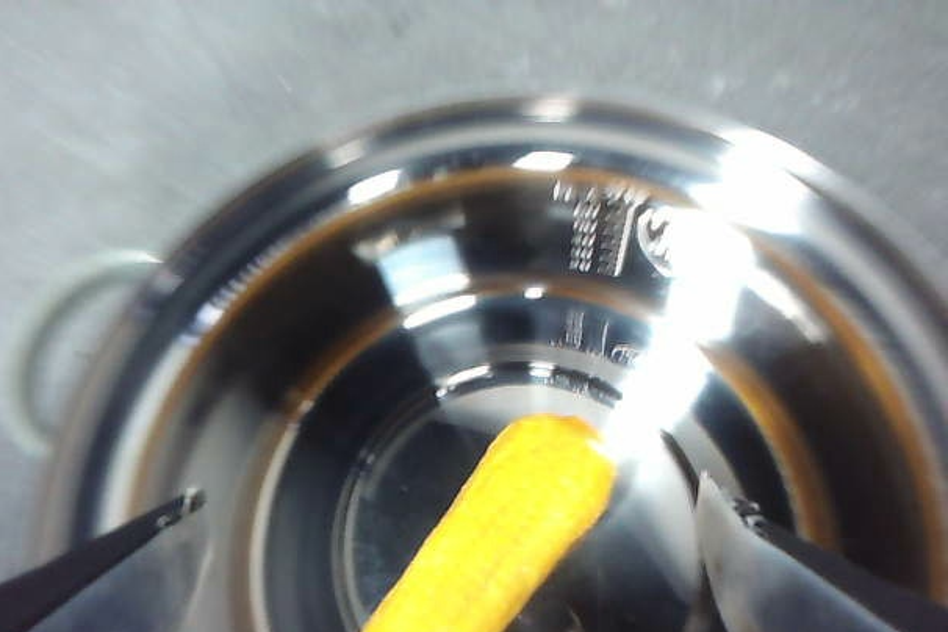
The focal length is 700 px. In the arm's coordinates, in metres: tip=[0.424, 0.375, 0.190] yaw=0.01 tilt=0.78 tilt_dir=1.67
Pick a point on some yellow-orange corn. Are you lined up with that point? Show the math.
Yellow-orange corn: pixel (477, 587)
Where the gripper would land, going straight down: (480, 569)
Error right in the picture ≈ -0.001 m
Error up in the picture ≈ -0.005 m
Picture right, in the arm's axes = (cos(yaw), sin(yaw)) = (cos(0.01), sin(0.01)) = (1.000, 0.010)
Picture up, in the arm's axes = (-sin(yaw), cos(yaw)) = (-0.010, 1.000)
Move = error right × picture right + error up × picture up = -0.001 × (1.000, 0.010) + (-0.005) × (-0.010, 1.000) = (-0.001, -0.005) m
Target = tip + move = (0.424, 0.375) + (-0.001, -0.005) = (0.423, 0.370) m
Distance to move = √((-0.001)² + (-0.005)²) = 0.005 m
Lined up (within 0.02 m)? 0.005 < 0.02, so yes
